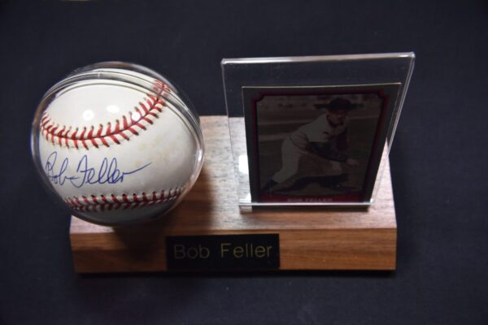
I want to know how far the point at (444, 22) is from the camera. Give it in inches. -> around 26.0 inches
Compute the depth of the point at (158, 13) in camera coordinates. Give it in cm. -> around 68.2 centimetres
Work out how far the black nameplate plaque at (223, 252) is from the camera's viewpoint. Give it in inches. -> around 21.3 inches
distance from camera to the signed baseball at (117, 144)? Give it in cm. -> around 48.1 centimetres
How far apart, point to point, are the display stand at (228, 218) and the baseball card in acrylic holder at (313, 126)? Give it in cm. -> around 7.9 centimetres
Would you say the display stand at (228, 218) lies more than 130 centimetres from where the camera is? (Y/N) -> N
